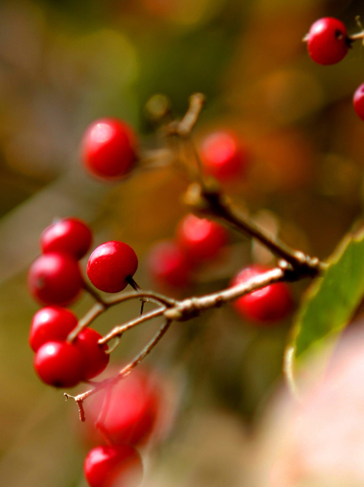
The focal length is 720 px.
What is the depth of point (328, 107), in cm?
18.0
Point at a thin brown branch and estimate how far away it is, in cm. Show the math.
Pixel: (249, 228)
Edge pixels: (188, 189), (319, 271)
Size in pixels = sqrt((319 - 188)^2 + (271 - 189)^2) = 155 px
Actual size ≈ 2.1 cm
Distance from the camera = focal length * actual size / size in pixels = 720 * 2.1 / 155 = 9.8 cm
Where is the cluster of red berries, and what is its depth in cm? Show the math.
Pixel: (56, 317)
Edge pixels: (59, 219), (66, 386)
Size in pixels = sqrt((66 - 59)^2 + (386 - 219)^2) = 167 px
Actual size ≈ 2.3 cm
Distance from the camera = focal length * actual size / size in pixels = 720 * 2.3 / 167 = 9.9 cm
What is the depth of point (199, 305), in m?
0.088
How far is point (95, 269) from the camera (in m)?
0.086
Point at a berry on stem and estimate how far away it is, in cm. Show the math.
Pixel: (109, 148)
Edge pixels: (104, 118), (113, 177)
Size in pixels = sqrt((113 - 104)^2 + (177 - 118)^2) = 60 px
Actual size ≈ 1.0 cm
Distance from the camera = focal length * actual size / size in pixels = 720 * 1.0 / 60 = 12.0 cm
